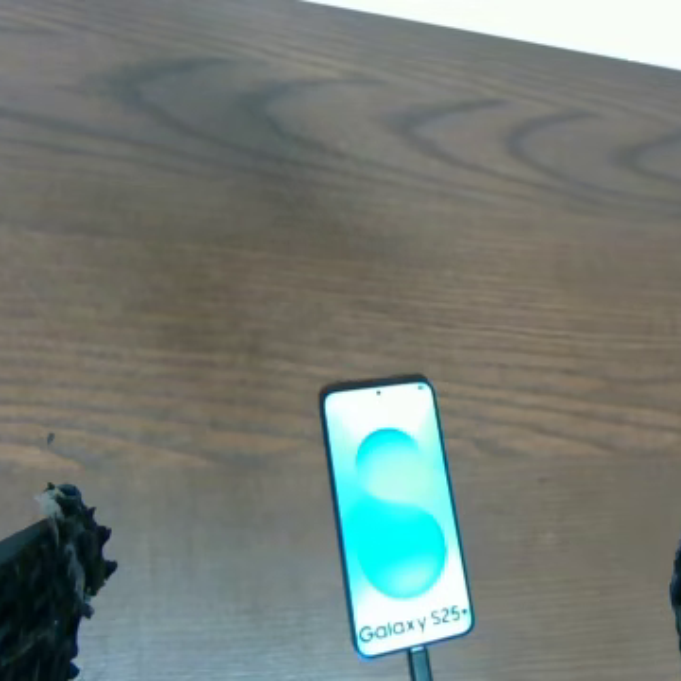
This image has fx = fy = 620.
### distance from fingertips to the phone?
28.9cm

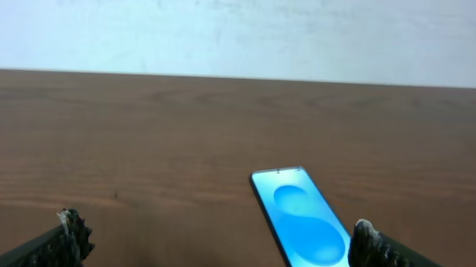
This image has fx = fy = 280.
### distance from fingertips to the phone?
21.1cm

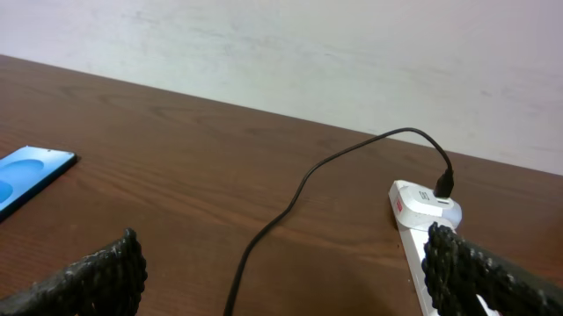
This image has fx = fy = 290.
### distance from fingertips to the phone?
39.9cm

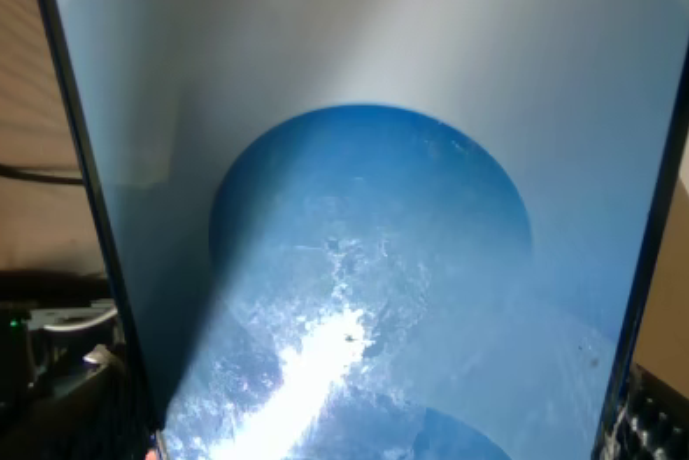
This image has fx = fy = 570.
### distance from fingertips to the phone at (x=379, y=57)?
5.7cm

